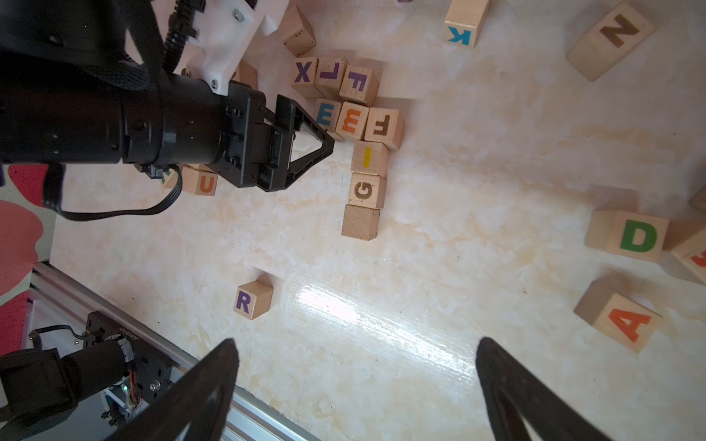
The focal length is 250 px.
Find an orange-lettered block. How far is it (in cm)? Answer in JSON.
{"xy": [354, 114], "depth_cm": 24.2}
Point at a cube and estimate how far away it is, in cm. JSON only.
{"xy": [623, 233], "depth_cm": 17.6}
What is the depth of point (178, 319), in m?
0.360
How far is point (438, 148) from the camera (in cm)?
24.6
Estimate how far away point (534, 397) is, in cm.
6.5
